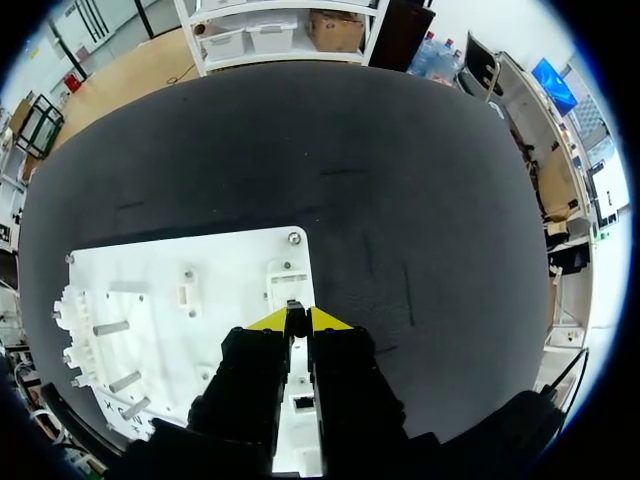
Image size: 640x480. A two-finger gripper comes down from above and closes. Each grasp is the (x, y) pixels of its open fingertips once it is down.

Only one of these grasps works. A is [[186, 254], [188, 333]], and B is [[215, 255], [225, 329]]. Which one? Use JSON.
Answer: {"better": "A", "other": "misses"}

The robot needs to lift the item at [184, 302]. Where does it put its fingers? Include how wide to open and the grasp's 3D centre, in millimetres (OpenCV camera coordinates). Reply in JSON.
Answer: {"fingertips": [[172, 294], [207, 295]], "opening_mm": 32, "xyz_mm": [-91, 47, 138]}

